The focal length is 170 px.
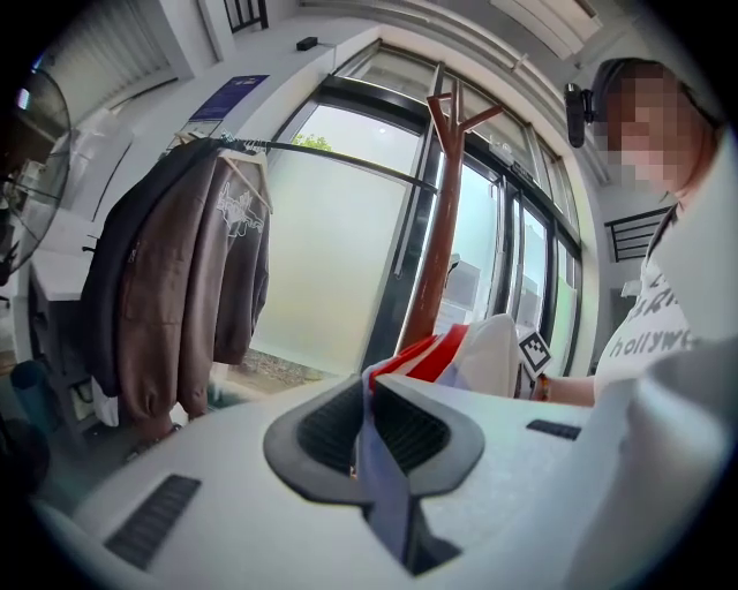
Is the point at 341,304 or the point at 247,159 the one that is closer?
the point at 247,159

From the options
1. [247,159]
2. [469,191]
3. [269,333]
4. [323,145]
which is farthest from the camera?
[469,191]

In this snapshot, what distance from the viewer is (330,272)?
92.0 cm

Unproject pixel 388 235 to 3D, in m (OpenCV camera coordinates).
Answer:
(0.128, -0.323, 0.988)

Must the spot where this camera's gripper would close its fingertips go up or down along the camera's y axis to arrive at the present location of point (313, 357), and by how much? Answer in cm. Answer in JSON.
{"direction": "down", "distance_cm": 31.1}

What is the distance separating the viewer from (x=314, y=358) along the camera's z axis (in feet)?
2.898

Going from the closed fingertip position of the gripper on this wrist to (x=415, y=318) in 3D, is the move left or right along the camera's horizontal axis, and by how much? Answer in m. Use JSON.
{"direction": "right", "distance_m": 0.048}

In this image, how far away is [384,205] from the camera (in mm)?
996

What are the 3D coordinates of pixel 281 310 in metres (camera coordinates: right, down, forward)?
(-0.446, 0.106, 0.864)

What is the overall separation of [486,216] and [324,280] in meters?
1.293

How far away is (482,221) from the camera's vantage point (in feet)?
3.699

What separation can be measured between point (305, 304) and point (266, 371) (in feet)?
1.523

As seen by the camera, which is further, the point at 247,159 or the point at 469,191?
the point at 469,191

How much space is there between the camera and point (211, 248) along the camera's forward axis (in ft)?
1.132

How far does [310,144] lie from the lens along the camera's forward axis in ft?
3.068

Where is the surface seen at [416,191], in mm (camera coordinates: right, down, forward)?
(297, -582, 920)

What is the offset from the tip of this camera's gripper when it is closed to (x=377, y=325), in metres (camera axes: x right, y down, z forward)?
(0.050, 0.127, 0.770)

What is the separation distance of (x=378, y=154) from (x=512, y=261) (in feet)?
4.201

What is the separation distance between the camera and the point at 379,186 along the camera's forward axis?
1.000 m

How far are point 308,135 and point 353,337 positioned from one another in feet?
4.525

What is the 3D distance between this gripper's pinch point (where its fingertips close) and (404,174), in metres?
0.664

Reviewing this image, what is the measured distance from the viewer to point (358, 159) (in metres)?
0.537

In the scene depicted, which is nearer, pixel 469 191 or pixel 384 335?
pixel 384 335

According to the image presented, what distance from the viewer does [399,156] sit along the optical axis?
1047 mm

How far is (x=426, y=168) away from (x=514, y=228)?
89.7 cm

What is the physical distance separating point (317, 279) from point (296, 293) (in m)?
0.133

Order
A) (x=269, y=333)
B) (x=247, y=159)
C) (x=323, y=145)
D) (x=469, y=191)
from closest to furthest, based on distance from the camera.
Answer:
(x=247, y=159), (x=269, y=333), (x=323, y=145), (x=469, y=191)
